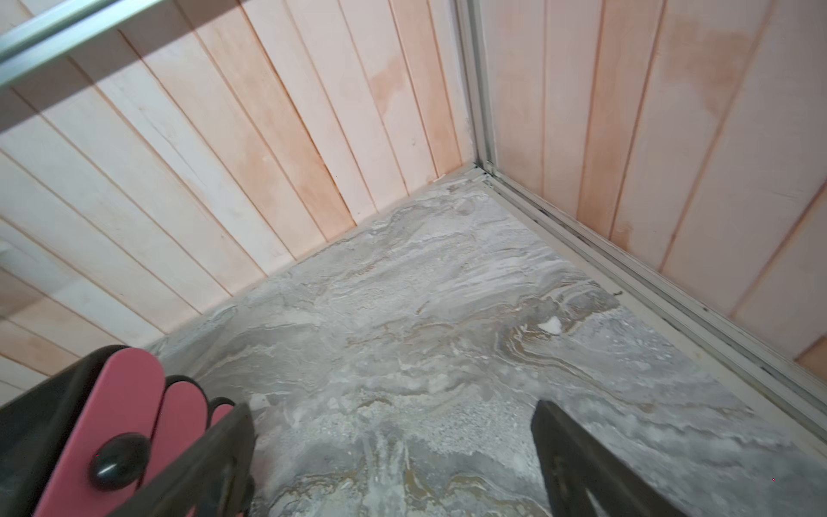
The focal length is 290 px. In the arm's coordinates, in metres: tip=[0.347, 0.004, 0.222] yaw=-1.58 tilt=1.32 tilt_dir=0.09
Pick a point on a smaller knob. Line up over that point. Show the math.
Smaller knob: at (119, 462)
Going straight down, the gripper lands: below the picture
Gap right in the picture ≈ -0.212 m
Gap up in the picture ≈ 0.017 m
Picture right, in the arm's axes = (cos(yaw), sin(yaw)) = (cos(-1.58), sin(-1.58)) = (-0.009, -1.000)
Picture up, in the arm's axes = (-sin(yaw), cos(yaw)) = (1.000, -0.009)
Move = gap right × picture right + gap up × picture up = -0.212 × (-0.009, -1.000) + 0.017 × (1.000, -0.009) = (0.019, 0.212) m
New position = tip + move = (0.347, 0.004) + (0.019, 0.212) = (0.366, 0.216) m
Distance to move = √(0.019² + 0.212²) = 0.213 m
Lined up already (within 0.02 m)? 0.213 ≥ 0.02, so no
